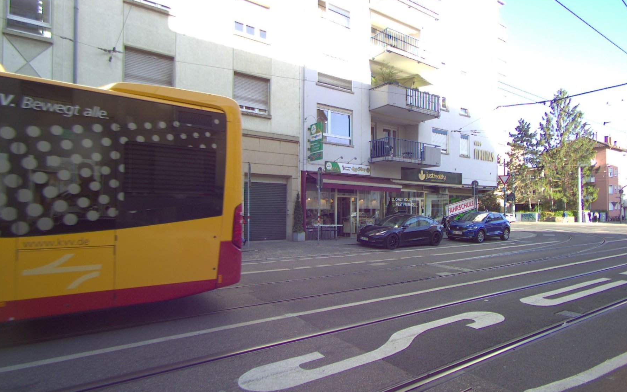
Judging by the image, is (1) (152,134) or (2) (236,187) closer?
(1) (152,134)

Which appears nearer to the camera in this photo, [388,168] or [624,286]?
[624,286]

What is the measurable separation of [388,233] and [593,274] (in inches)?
292

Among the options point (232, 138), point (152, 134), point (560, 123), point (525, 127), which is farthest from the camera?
point (525, 127)

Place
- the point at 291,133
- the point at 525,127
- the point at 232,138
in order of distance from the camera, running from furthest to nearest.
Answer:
the point at 525,127 → the point at 291,133 → the point at 232,138

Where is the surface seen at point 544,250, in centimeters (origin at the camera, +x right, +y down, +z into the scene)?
(817, 187, 1222)

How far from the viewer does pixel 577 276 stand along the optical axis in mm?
7598

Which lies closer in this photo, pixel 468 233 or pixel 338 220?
pixel 468 233

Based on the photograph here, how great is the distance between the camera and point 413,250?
508 inches

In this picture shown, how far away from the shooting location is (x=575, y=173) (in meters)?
52.7

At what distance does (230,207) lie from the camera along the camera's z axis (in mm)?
5011

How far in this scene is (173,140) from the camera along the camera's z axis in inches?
179

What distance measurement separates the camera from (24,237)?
12.0ft

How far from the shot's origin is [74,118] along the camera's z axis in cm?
384

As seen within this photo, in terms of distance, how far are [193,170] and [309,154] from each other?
1216cm

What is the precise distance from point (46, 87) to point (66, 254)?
177 centimetres

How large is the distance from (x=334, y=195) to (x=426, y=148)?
5832 mm

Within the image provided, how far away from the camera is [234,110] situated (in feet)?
16.8

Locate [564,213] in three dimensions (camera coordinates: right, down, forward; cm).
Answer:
(3860, 264, 5308)

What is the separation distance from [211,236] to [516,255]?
10.2 meters

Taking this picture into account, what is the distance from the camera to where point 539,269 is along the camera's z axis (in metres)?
8.63

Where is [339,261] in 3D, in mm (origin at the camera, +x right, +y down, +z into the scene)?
(748, 1799, 9826)

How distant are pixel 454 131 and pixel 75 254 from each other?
23739 millimetres
